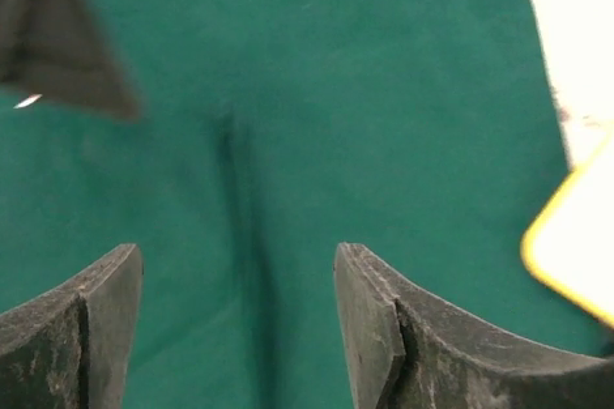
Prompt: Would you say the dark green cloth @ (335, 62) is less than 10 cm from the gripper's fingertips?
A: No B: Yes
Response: A

